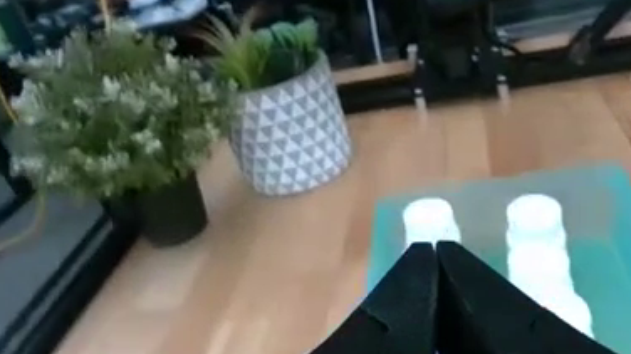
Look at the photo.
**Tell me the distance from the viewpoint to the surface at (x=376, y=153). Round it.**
25 inches

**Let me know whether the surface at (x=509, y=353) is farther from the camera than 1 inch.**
Yep

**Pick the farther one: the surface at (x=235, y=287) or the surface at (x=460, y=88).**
The surface at (x=460, y=88)

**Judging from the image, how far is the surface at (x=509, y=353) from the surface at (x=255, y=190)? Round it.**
23 inches

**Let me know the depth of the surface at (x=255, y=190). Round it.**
25 inches

